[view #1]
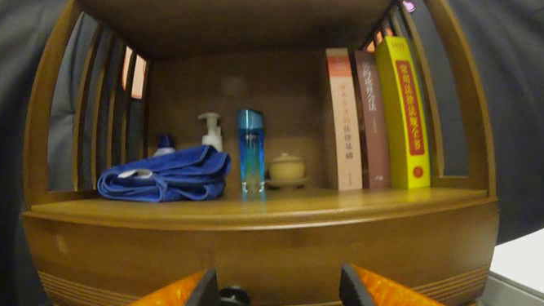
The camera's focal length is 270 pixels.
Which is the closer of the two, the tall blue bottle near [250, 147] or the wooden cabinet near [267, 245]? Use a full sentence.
In the comparison between the tall blue bottle near [250, 147] and the wooden cabinet near [267, 245], the closer to the camera is the wooden cabinet.
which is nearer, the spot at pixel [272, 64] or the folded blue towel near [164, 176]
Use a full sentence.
Of the spot at pixel [272, 64] and the folded blue towel near [164, 176], the shallower in depth is the folded blue towel near [164, 176].
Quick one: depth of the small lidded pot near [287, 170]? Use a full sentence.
Along the camera's viewing axis, the small lidded pot near [287, 170] is 0.524 m out.
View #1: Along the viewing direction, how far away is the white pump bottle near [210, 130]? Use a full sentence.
The white pump bottle near [210, 130] has a depth from the camera of 0.581 m.
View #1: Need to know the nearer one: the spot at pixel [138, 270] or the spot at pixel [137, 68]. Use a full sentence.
The nearer to the camera, of the spot at pixel [138, 270] and the spot at pixel [137, 68], is the spot at pixel [138, 270].
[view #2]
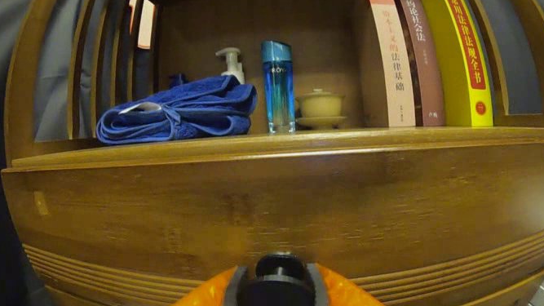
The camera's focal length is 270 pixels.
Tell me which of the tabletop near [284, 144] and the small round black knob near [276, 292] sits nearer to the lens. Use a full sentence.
Between the tabletop near [284, 144] and the small round black knob near [276, 292], the one that comes first in depth is the small round black knob.
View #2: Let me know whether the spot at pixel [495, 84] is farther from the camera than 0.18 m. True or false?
True.
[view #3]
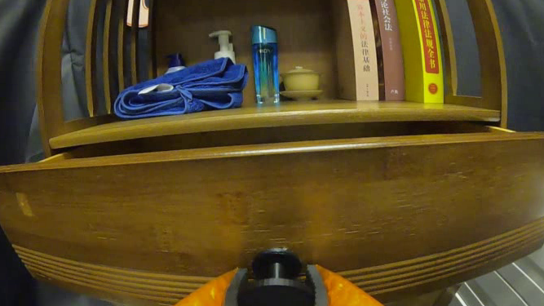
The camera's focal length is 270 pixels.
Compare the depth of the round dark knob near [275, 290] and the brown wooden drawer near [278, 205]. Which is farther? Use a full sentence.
Of the round dark knob near [275, 290] and the brown wooden drawer near [278, 205], the one with the larger depth is the brown wooden drawer.
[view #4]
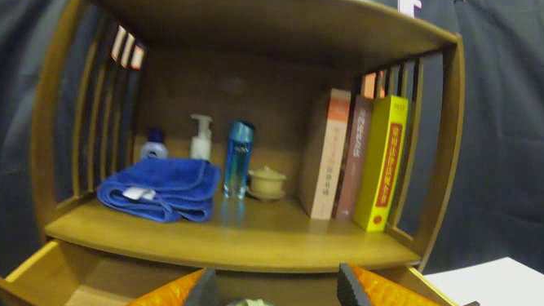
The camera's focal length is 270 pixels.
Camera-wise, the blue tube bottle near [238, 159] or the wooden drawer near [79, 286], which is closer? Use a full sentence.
Of the wooden drawer near [79, 286] and the blue tube bottle near [238, 159], the one nearer the lens is the wooden drawer.
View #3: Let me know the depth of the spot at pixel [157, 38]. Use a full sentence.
The range from the camera to the spot at pixel [157, 38] is 0.554 m.
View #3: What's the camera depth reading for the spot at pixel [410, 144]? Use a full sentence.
From the lens, the spot at pixel [410, 144] is about 0.141 m away.
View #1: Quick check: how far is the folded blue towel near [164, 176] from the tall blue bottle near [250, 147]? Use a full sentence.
Going straight from the folded blue towel near [164, 176] to the tall blue bottle near [250, 147] covers 0.233 m.
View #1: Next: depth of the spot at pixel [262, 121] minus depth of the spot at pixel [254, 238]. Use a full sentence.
The depth gap between the spot at pixel [254, 238] and the farther spot at pixel [262, 121] is 0.391 m.
